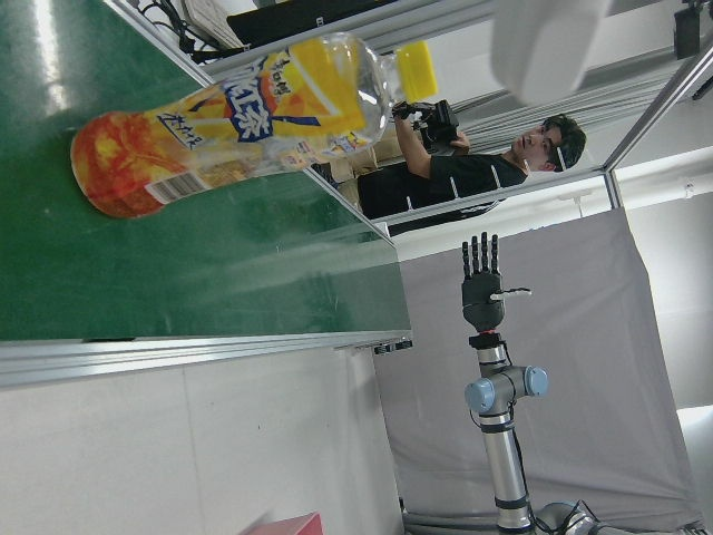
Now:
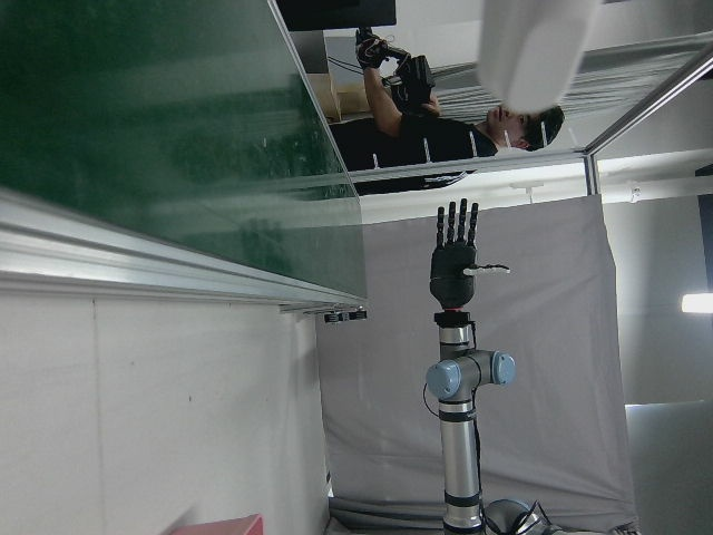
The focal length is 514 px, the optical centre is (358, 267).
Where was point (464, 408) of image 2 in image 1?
[501, 420]
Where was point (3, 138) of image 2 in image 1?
[143, 316]
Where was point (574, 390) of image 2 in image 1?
[622, 395]
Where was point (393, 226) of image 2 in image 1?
[432, 259]
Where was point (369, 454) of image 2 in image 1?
[434, 470]
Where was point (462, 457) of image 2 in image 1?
[506, 464]
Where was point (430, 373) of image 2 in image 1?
[468, 391]
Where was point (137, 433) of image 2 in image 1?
[221, 453]
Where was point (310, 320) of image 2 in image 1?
[365, 352]
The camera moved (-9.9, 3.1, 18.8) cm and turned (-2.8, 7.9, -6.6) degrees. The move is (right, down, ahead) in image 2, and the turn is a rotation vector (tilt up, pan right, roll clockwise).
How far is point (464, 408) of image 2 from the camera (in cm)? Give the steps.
Same point in image 1: (501, 420)
Lens distortion: small
With the camera's turn undone = (501, 420) rotated by (2.8, -7.9, 6.6) degrees = (410, 400)
Shift in x = 410 - 464 = -54 px
Pixels from centre = 410 - 358 = 52 px
Depth = (focal length * move right - pixels from centre * move ahead) / shift = (514 * (-9.9) - 52 * 18.8) / (-54) = (-5088.6 - 977.6) / (-54) = -6066.2 / (-54) = 112.3 cm
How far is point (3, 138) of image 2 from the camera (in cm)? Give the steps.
Same point in image 1: (143, 316)
Lens distortion: small
With the camera's turn undone = (143, 316) rotated by (2.8, -7.9, 6.6) degrees = (52, 262)
Shift in y = 262 - 138 = 124 px
Pixels from centre = 262 - 267 = -5 px
Depth = (focal length * move down - pixels from centre * move ahead) / shift = (514 * 3.1 - (-5) * 18.8) / 124 = (1593.4 - (-94)) / 124 = 1687.4 / 124 = 13.6 cm
